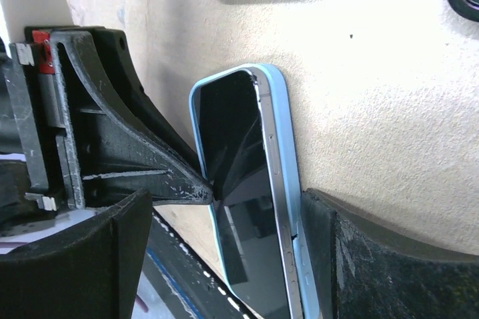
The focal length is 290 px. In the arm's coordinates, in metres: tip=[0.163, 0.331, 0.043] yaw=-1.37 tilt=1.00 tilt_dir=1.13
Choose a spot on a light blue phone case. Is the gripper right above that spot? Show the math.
Light blue phone case: at (277, 87)
Spot straight below the gripper: (250, 185)
Gap right in the picture: about 0.010 m
Gap up in the picture: about 0.053 m
Picture right, in the arm's axes = (cos(yaw), sin(yaw)) = (cos(-1.37), sin(-1.37)) = (0.199, -0.980)
Picture up, in the arm's axes = (-sin(yaw), cos(yaw)) = (0.980, 0.199)
Move = gap right * picture right + gap up * picture up = 0.010 * (0.199, -0.980) + 0.053 * (0.980, 0.199) = (0.054, 0.001) m
Target = tip + move = (0.163, 0.331) + (0.054, 0.001) = (0.217, 0.332) m
Distance to move = sqrt(0.054^2 + 0.001^2) = 0.054 m
Lined up (within 0.02 m)? 0.054 >= 0.02, so no
